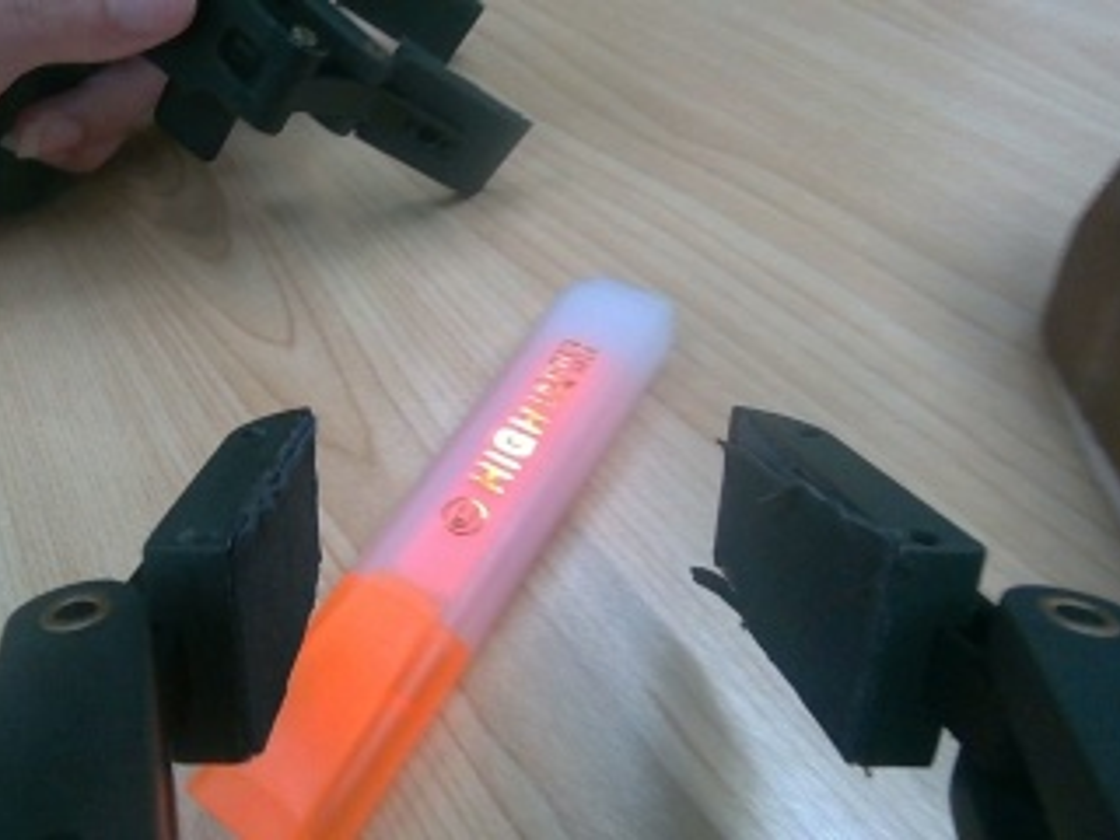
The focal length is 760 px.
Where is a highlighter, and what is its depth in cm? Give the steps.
Pixel: (407, 617)
Edge pixels: (391, 523), (503, 606)
Size in pixels = √((503 − 391)² + (606 − 523)²) = 139 px
Actual size ≈ 2.3 cm
Depth = focal length × actual size ÷ size in pixels = 760 × 2.3 ÷ 139 = 12.6 cm
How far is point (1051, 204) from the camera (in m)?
0.177
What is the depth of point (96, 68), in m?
0.185
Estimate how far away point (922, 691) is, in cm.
6.9
